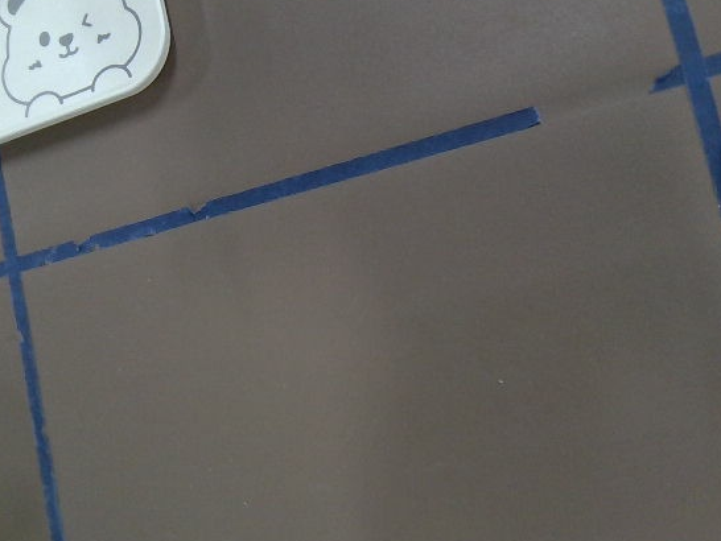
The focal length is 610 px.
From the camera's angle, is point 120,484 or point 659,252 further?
point 120,484

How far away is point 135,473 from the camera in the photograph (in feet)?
1.172

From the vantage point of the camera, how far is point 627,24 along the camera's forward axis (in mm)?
292

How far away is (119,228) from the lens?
36.1cm

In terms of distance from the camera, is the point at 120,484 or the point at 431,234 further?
the point at 120,484

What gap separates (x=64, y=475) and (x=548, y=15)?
377 mm

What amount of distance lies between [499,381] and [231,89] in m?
0.216

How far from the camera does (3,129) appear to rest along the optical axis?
378 mm

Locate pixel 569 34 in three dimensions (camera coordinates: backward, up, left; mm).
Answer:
(-298, 116, -103)

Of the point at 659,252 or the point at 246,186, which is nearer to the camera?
the point at 659,252

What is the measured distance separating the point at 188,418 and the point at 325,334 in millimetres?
96

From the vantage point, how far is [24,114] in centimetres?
37.5

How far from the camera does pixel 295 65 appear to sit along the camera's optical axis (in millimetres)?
334

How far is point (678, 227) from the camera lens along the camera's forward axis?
28.6 cm

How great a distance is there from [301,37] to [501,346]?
197 mm

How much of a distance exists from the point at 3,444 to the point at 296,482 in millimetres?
195

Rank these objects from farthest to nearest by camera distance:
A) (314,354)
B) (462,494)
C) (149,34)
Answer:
(149,34), (314,354), (462,494)

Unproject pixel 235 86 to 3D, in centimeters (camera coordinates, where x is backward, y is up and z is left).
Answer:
(-34.3, 10.5, 7.1)

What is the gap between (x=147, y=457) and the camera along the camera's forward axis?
1.166 ft

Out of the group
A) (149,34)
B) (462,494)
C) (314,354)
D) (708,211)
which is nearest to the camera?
(708,211)

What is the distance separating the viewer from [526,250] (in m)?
0.303

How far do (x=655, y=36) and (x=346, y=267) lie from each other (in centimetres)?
18.8

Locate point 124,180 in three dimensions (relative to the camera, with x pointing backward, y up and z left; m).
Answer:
(-0.360, 0.054, 0.141)
